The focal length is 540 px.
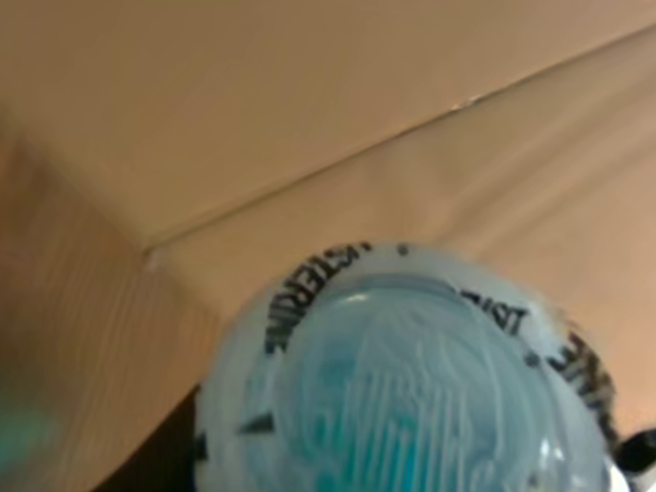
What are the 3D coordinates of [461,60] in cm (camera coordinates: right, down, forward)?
(6.7, -9.3, 26.6)

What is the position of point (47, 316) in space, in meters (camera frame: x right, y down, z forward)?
(-0.124, 0.031, 0.244)

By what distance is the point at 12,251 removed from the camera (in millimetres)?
241

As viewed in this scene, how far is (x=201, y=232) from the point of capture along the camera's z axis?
33.2cm

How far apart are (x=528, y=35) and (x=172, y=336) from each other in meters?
0.251

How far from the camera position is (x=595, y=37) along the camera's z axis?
0.260 meters

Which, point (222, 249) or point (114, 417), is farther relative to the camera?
point (222, 249)

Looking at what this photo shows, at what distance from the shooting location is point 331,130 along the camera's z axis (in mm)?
290

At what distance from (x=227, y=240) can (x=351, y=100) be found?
0.119 m

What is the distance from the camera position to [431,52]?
264 mm

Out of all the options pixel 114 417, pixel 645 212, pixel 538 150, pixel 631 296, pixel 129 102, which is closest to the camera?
pixel 114 417

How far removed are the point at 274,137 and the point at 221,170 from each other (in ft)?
0.123

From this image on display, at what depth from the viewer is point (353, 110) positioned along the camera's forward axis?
0.928 feet

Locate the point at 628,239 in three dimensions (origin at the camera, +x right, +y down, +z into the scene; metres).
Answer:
(0.194, -0.004, 0.342)

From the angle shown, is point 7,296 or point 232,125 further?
point 232,125

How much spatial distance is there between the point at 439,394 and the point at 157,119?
0.253 meters

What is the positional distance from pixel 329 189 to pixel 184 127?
88 millimetres

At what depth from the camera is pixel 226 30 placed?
25.4 cm

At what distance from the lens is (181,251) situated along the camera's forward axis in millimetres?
339

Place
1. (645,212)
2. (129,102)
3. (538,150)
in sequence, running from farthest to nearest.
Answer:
(645,212)
(538,150)
(129,102)

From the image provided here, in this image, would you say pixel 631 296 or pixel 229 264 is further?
pixel 631 296

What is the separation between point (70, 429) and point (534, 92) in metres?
0.271

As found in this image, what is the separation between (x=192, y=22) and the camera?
0.826 ft
